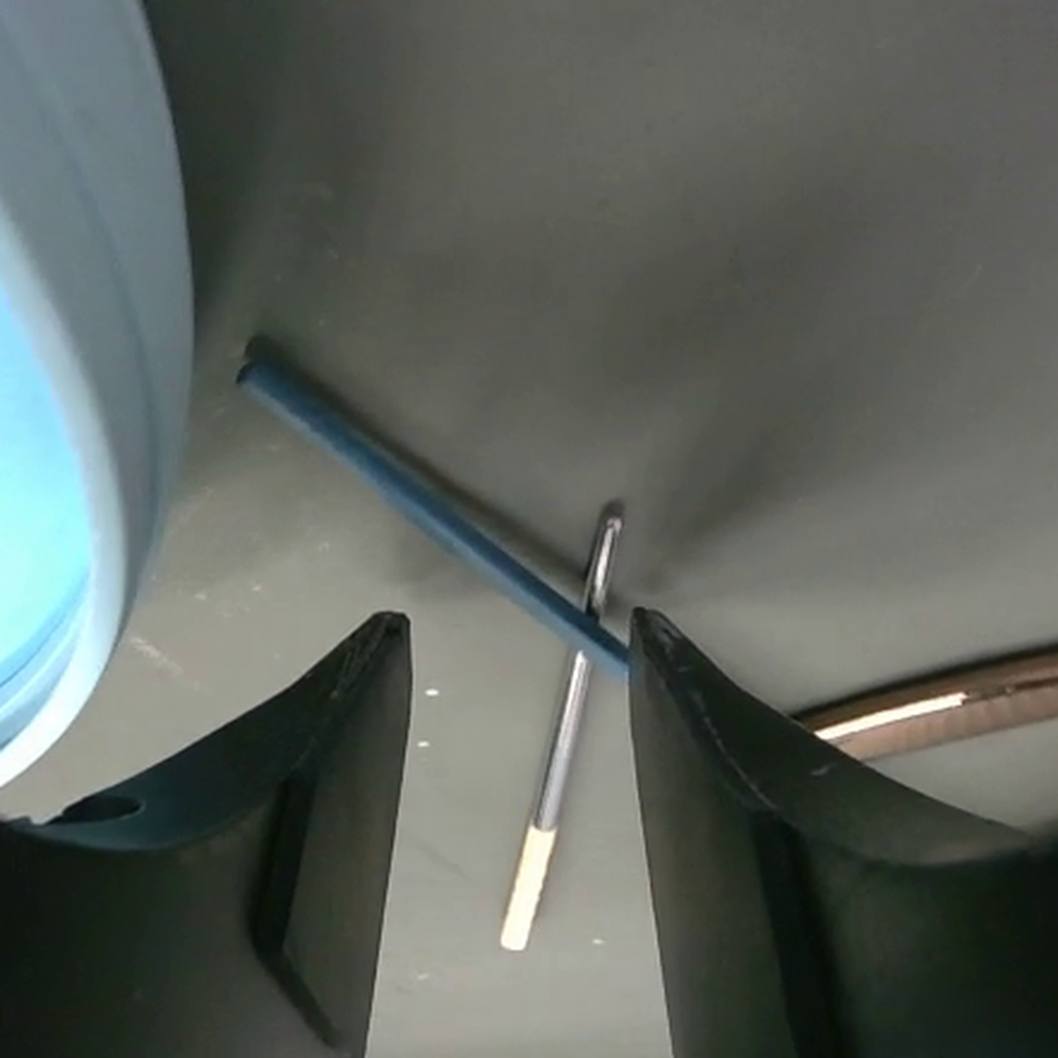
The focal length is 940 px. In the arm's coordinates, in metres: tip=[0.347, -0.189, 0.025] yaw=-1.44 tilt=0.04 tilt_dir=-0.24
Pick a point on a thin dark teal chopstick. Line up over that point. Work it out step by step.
Thin dark teal chopstick: at (421, 497)
Where the gripper would land: (509, 603)
Offset right in the image ≈ -0.012 m
Offset up in the image ≈ 0.021 m
Image right, in the arm's axes = (cos(yaw), sin(yaw)) = (cos(-1.44), sin(-1.44)) = (0.130, -0.991)
Image up, in the arm's axes = (-sin(yaw), cos(yaw)) = (0.991, 0.130)
Move = offset right · image right + offset up · image up = -0.012 · (0.130, -0.991) + 0.021 · (0.991, 0.130) = (0.019, 0.015) m
New position = tip + move = (0.347, -0.189) + (0.019, 0.015) = (0.366, -0.174) m
Length of the move = √(0.019² + 0.015²) = 0.024 m
Already lined up (within 0.02 m)? 0.024 ≥ 0.02, so no
